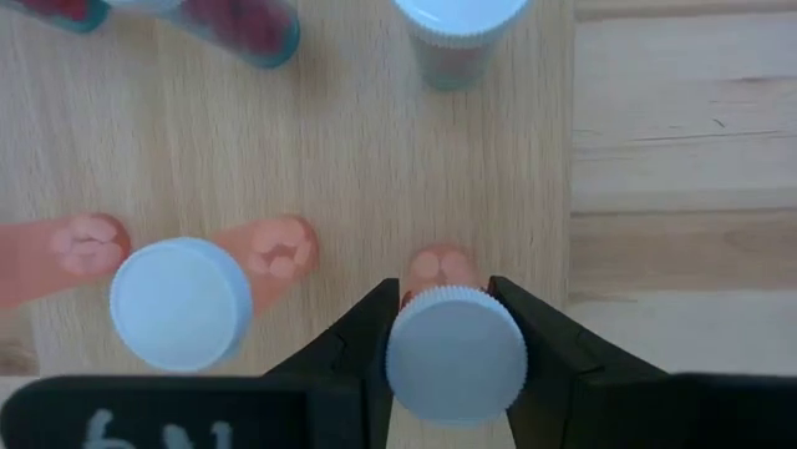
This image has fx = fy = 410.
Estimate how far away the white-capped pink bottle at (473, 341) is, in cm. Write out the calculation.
Real size: about 2.5 cm
Opposite edges: (394, 320), (525, 356)
Size in pixels = sqrt((525 - 394)^2 + (356 - 320)^2) = 136 px
Depth = focal length * real size / size in pixels = 410 * 2.5 / 136 = 7.5 cm
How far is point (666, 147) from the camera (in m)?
0.17
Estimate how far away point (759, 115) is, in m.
0.16
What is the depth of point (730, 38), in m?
0.16
